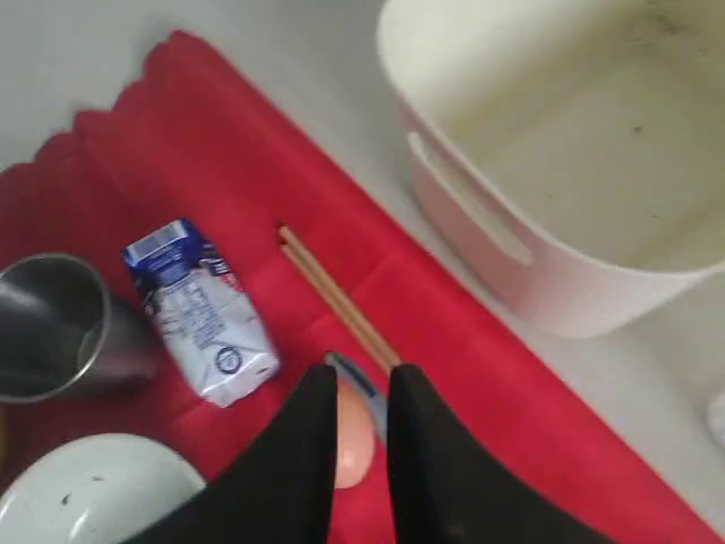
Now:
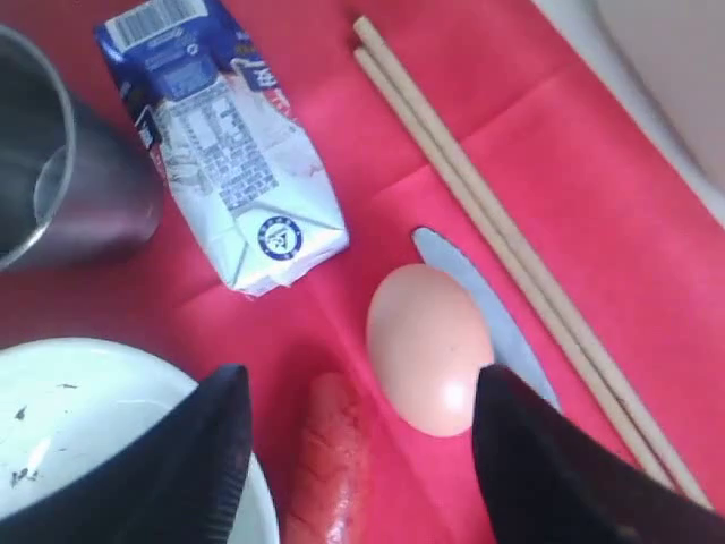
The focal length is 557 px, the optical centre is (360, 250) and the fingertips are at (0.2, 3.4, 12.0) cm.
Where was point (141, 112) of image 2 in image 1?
[146, 295]
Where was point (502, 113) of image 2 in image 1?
[372, 274]
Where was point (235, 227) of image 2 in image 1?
[201, 356]
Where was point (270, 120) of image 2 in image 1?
[223, 292]
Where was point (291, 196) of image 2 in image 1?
[236, 335]
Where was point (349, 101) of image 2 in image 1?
[279, 276]
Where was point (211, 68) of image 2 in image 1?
[188, 266]
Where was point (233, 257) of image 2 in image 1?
[200, 375]
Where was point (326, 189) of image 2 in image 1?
[259, 329]
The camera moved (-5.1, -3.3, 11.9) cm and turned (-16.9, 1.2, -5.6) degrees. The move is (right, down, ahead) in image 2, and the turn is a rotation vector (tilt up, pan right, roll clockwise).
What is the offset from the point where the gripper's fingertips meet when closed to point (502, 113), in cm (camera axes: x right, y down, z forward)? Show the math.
Same point in image 1: (372, 274)
Lens distortion: small
Without the rotation = (372, 274) rotated by (16.9, -1.2, 5.6) degrees = (366, 107)
Disparity in x = 366 − 502 = -136 px
Pixels from centre = 366 − 360 = 6 px
Depth = (focal length × move right − pixels from centre × move ahead) / disparity = (557 × (-5.1) − 6 × 11.9) / (-136) = (-2840.7 − 71.4) / (-136) = -2912.1 / (-136) = 21.4 cm
Right of the camera = (x − centre x) × depth / focal length = (502 − 360) × 21.4 / 557 = 5.5 cm
Down from the camera = (y − centre y) × depth / focal length = (113 − 250) × 21.4 / 557 = -5.3 cm
Offset = (right, down, depth) − fingertips = (5.5, -5.3, 21.4) − (0.2, 3.4, 12.0) = (5.3, -8.7, 9.4) cm
If I closed now, would that point be between the fingertips? no
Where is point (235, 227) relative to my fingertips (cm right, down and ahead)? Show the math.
Same point in image 1: (201, 356)
Lens distortion: small
Without the rotation = (201, 356) rotated by (16.9, -1.2, 5.6) degrees = (188, 174)
Disparity in y = 174 − 227 = -53 px
Pixels from centre = 174 − 250 = -76 px
Depth = (focal length × move down − pixels from centre × move ahead) / disparity = (557 × (-3.3) − (-76) × 11.9) / (-53) = (-1838.1 − (-904.4)) / (-53) = -933.7 / (-53) = 17.6 cm
Right of the camera = (x − centre x) × depth / focal length = (235 − 360) × 17.6 / 557 = -3.9 cm
Down from the camera = (y − centre y) × depth / focal length = (227 − 250) × 17.6 / 557 = -0.7 cm
Offset = (right, down, depth) − fingertips = (-3.9, -0.7, 17.6) − (0.2, 3.4, 12.0) = (-4.1, -4.1, 5.6) cm
If I closed now, would that point be between the fingertips? no
